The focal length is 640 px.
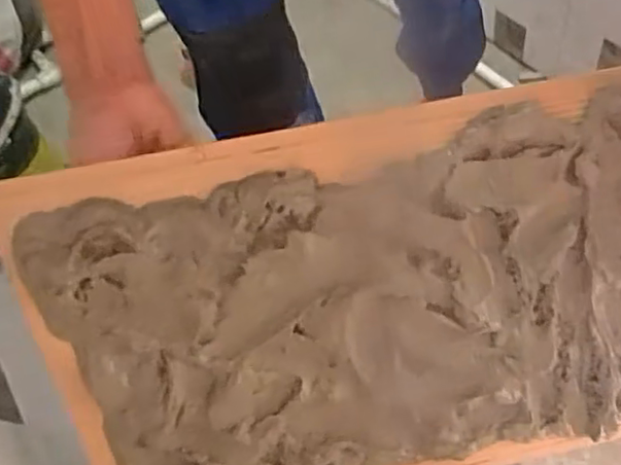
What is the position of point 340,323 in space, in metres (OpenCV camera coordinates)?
(0.023, 0.064, 0.448)

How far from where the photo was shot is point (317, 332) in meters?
0.451

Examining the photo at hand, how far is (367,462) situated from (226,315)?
0.513 ft

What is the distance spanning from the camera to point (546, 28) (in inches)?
42.25

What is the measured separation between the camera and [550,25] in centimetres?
105.7

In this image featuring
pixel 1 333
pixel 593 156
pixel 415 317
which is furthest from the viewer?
pixel 1 333

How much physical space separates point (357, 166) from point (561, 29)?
792mm

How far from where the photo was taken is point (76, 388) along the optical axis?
1.549 ft

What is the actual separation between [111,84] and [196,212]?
101 mm

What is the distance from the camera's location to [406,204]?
1.395ft

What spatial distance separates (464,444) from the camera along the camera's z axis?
0.476 metres

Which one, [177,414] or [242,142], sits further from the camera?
[177,414]

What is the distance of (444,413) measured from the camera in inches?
18.46

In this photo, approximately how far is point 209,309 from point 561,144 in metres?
0.262

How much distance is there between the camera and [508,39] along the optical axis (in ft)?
3.769

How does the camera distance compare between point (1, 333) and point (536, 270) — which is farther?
point (1, 333)

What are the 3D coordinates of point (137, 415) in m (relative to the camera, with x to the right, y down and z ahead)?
(-0.115, 0.126, 0.464)

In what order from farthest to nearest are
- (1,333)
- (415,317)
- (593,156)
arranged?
(1,333), (415,317), (593,156)

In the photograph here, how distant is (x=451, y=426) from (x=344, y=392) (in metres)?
0.088

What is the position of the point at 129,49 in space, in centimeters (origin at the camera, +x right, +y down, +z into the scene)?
(-11.3, -11.8, 44.8)

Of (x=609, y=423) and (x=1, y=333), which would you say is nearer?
(x=609, y=423)

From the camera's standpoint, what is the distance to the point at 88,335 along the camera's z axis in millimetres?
453

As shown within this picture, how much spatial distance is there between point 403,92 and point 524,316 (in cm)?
100.3
